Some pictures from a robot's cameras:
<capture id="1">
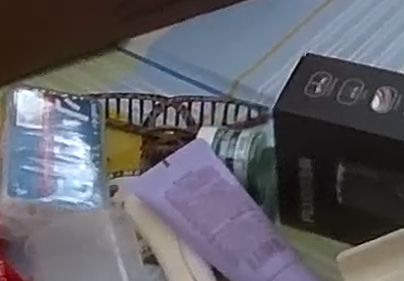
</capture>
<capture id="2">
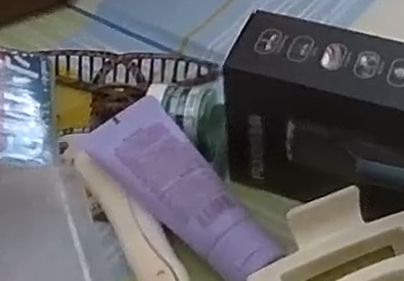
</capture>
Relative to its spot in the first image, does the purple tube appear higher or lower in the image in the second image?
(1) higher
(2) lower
1
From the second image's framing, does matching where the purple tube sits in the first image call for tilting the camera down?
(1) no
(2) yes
1
